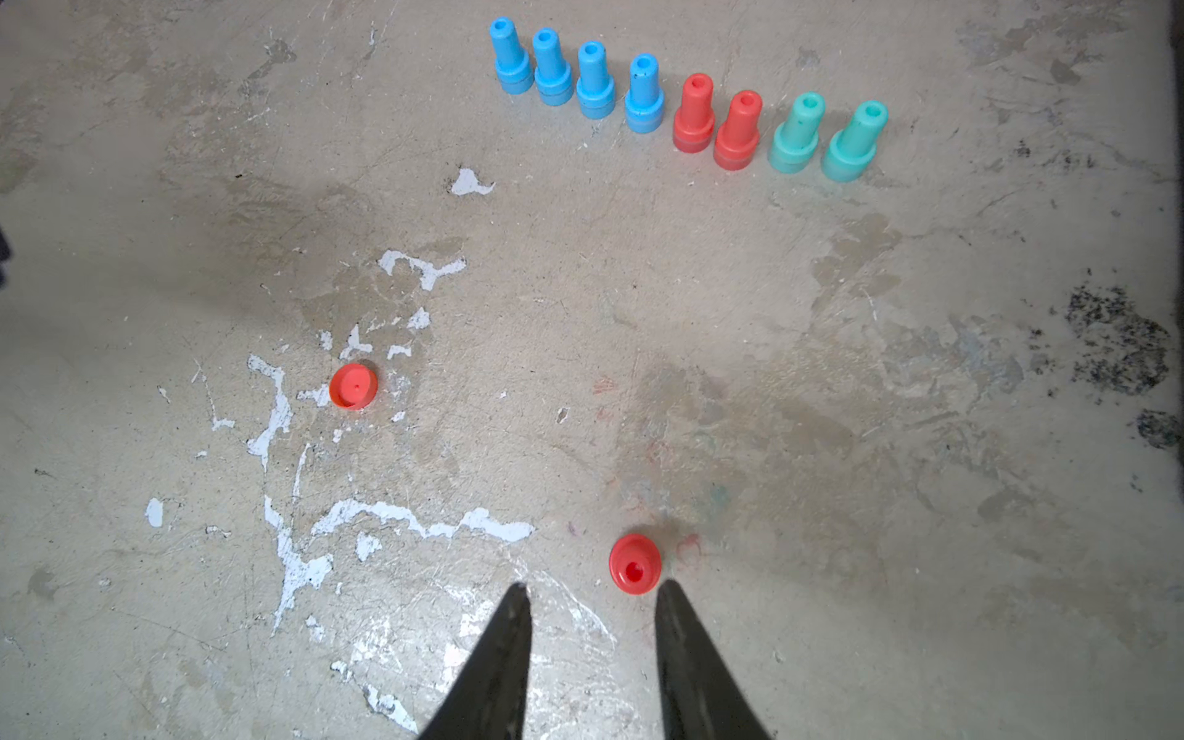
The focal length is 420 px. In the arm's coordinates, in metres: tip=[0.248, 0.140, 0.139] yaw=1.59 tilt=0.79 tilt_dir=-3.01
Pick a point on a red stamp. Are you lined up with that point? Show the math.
Red stamp: at (635, 564)
Spot straight below the gripper: (615, 562)
Gap right in the image ≈ 0.009 m
Gap up in the image ≈ -0.001 m
Image right, in the arm's axes = (cos(yaw), sin(yaw)) = (cos(1.59), sin(1.59)) = (-0.019, 1.000)
Image up, in the arm's axes = (-sin(yaw), cos(yaw)) = (-1.000, -0.019)
Move = gap right · image right + gap up · image up = 0.009 · (-0.019, 1.000) + (-0.001) · (-1.000, -0.019) = (0.001, 0.009) m
Goal = tip + move = (0.248, 0.140) + (0.001, 0.009) = (0.249, 0.149) m
Distance to move = √(0.001² + 0.009²) = 0.009 m
Lined up (within 0.02 m)? 0.009 < 0.02, so yes
